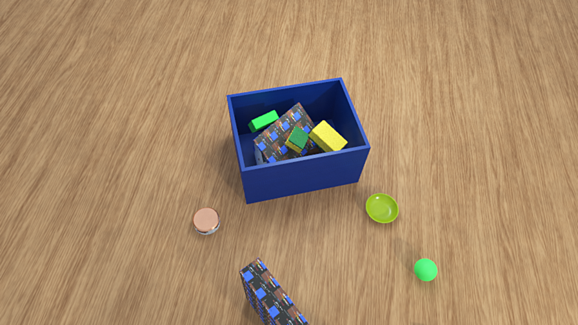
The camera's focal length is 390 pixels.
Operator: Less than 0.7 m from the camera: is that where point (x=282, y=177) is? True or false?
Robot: false
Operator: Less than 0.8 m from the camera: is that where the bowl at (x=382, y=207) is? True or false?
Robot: false
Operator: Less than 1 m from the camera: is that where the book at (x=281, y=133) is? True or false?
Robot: false
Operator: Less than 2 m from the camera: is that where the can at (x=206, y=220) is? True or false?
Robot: true
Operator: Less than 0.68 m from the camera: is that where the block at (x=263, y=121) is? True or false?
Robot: false
